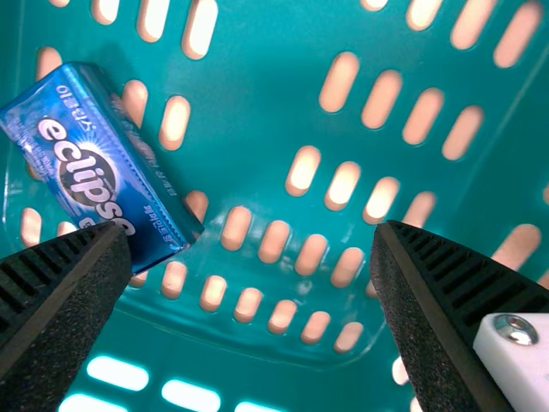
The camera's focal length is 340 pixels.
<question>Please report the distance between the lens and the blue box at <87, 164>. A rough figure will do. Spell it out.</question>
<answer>Twelve centimetres</answer>
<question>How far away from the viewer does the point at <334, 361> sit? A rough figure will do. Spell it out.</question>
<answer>Seventeen centimetres</answer>
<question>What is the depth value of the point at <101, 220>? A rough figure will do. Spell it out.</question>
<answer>Thirteen centimetres</answer>
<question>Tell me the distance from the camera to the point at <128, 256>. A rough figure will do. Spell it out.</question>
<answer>Twelve centimetres</answer>
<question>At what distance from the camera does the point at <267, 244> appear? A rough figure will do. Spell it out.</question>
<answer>Fifteen centimetres</answer>
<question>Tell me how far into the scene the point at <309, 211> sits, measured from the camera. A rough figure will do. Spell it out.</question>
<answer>Fifteen centimetres</answer>
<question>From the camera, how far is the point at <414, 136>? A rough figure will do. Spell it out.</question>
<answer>Fourteen centimetres</answer>
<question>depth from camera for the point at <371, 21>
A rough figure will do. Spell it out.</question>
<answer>Twelve centimetres</answer>
